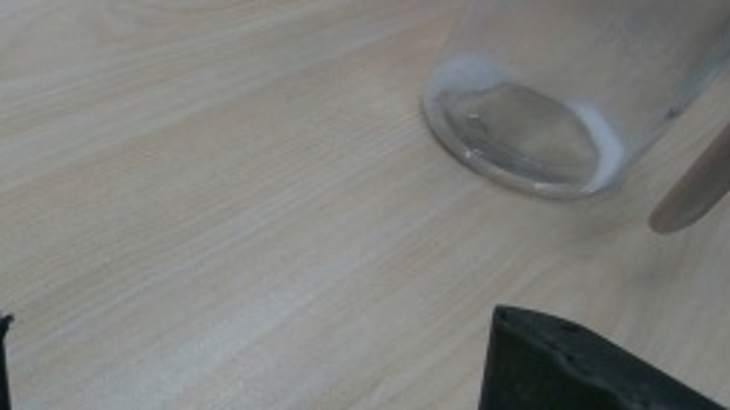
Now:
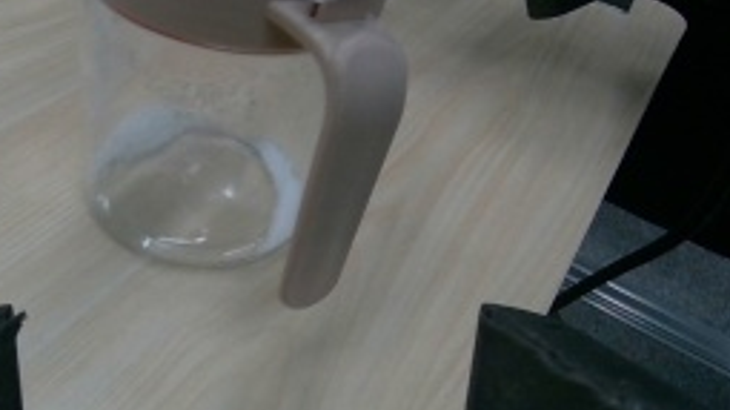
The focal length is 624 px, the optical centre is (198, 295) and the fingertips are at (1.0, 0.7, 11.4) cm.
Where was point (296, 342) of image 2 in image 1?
[627, 271]
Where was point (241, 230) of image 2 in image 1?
[574, 168]
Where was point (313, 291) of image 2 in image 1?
[679, 220]
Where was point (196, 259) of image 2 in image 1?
[527, 188]
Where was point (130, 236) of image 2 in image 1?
[469, 157]
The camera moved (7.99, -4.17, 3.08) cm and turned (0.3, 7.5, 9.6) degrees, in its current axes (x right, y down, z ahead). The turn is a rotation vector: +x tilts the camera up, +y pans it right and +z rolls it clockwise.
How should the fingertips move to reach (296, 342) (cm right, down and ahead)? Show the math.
Match in image 1: (627, 271)
Lens distortion: small
Without the rotation = (627, 271) rotated by (-0.3, -7.5, -9.6) degrees = (508, 217)
Shift in x = 508 - 296 = 212 px
Pixels from centre = 508 - 198 = 310 px
Depth = (focal length · move right - pixels from centre · move ahead) / shift = (624 · 7.99 - 310 · 3.08) / 212 = (4985.76 - 954.8) / 212 = 4030.96 / 212 = 19.0 cm
Right of the camera = (x - centre x) · depth / focal length = (296 - 198) · 19.0 / 624 = 3.0 cm
Down from the camera = (y - centre y) · depth / focal length = (342 - 295) · 19.0 / 624 = 1.4 cm
Offset = (right, down, depth) - fingertips = (3.0, 1.4, 19.0) - (1.0, 0.7, 11.4) = (2.0, 0.7, 7.6) cm
Between the fingers? no
